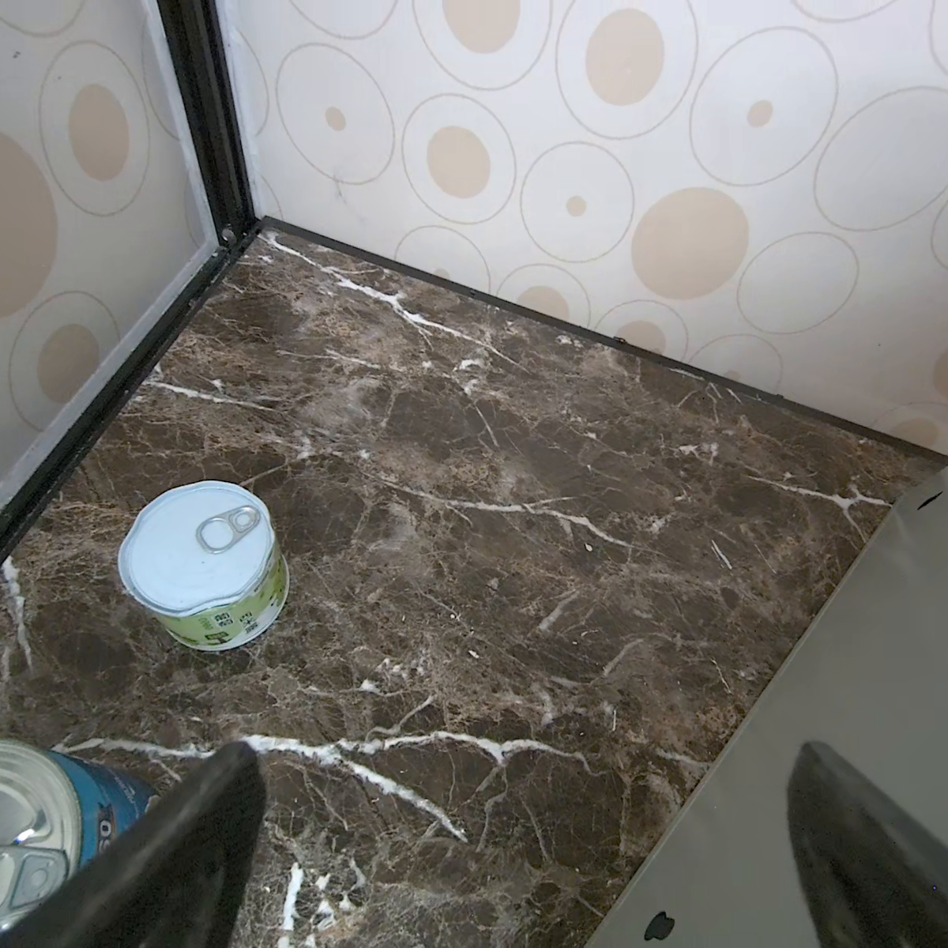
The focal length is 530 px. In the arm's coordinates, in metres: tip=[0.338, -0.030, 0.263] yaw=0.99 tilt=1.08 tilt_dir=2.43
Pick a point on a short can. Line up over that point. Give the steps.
Short can: at (201, 558)
Spot straight below the gripper: (408, 840)
Error right in the picture ≈ -0.128 m
Error up in the picture ≈ 0.119 m
Picture right, in the arm's axes = (cos(yaw), sin(yaw)) = (cos(0.99), sin(0.99)) = (0.549, 0.836)
Picture up, in the arm's axes = (-sin(yaw), cos(yaw)) = (-0.836, 0.549)
Move = error right × picture right + error up × picture up = -0.128 × (0.549, 0.836) + 0.119 × (-0.836, 0.549) = (-0.170, -0.042) m
Target = tip + move = (0.338, -0.030) + (-0.170, -0.042) = (0.168, -0.072) m
Length of the move = √((-0.170)² + (-0.042)²) = 0.175 m
Already lined up (within 0.02 m)? 0.175 ≥ 0.02, so no
